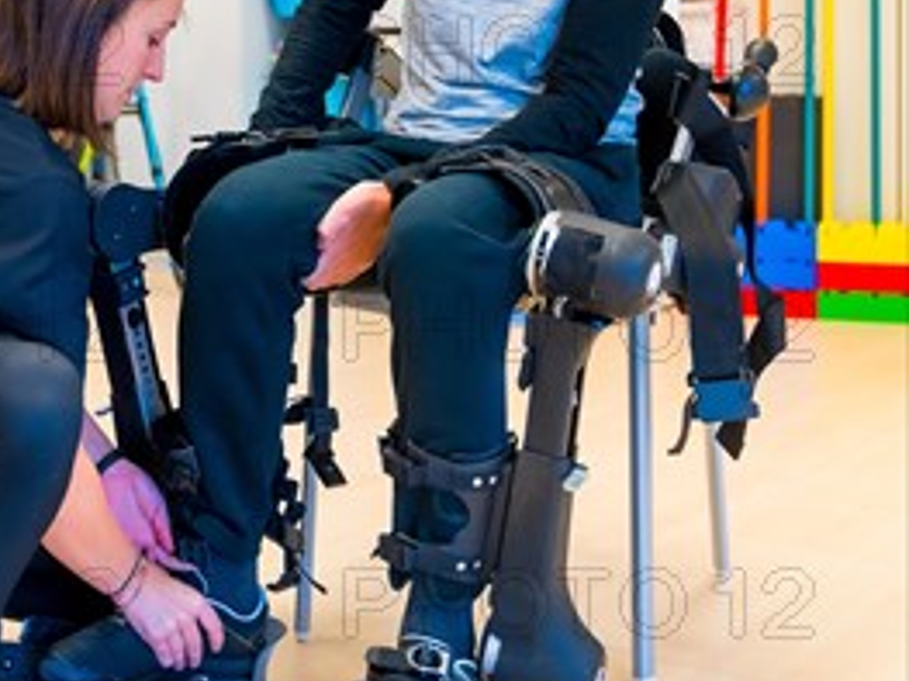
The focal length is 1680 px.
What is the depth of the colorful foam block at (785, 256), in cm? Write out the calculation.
Edges: (783, 220), (783, 292)
True size ≈ 19.8 cm
Size in the image = 292 − 220 = 72 px
Depth = focal length × true size ÷ size in the image = 1680 × 19.8 ÷ 72 = 462.0 cm
